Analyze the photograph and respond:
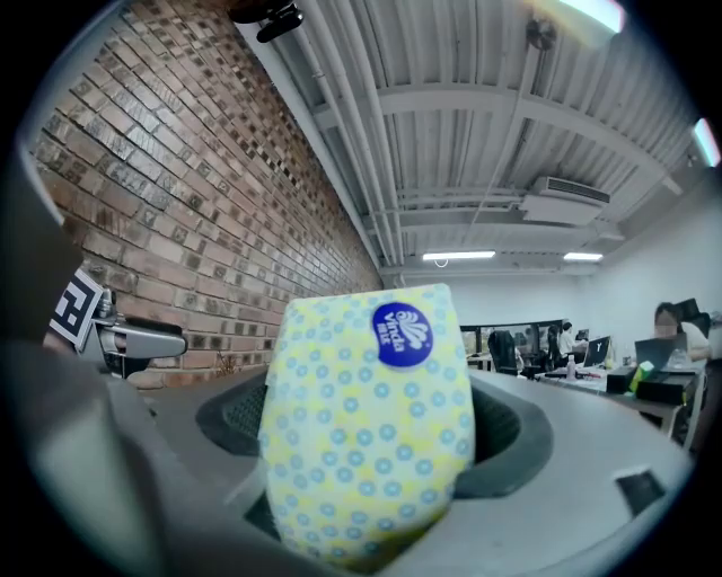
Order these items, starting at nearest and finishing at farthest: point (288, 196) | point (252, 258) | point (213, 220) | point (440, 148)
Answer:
1. point (213, 220)
2. point (252, 258)
3. point (288, 196)
4. point (440, 148)

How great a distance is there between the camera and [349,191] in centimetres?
211.2

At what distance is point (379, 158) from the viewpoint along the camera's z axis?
51.81 inches

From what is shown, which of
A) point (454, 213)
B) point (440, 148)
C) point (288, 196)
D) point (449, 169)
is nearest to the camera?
point (288, 196)

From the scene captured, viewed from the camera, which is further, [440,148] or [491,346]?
[491,346]

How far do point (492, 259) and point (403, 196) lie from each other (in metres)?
2.272

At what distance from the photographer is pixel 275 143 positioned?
690mm

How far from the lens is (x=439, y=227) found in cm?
224.0

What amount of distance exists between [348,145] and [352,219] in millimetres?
838

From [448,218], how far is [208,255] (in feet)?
8.424

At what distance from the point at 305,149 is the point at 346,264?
3.525 ft

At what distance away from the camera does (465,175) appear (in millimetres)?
1639

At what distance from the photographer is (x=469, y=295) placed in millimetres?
3201

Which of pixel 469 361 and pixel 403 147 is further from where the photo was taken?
pixel 469 361

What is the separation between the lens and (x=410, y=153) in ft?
5.040

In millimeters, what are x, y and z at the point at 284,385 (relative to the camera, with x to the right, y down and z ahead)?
(-32, 42, 61)

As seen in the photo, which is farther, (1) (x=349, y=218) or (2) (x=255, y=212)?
(1) (x=349, y=218)

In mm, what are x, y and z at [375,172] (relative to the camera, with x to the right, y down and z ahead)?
(120, -1001, 1355)

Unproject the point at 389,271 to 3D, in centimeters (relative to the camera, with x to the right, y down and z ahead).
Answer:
(56.0, -27.2, 334.1)

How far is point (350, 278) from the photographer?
180.2 cm

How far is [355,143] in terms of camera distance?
1.133 m

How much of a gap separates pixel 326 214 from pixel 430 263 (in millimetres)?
2545

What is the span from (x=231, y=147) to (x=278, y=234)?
45.0 centimetres
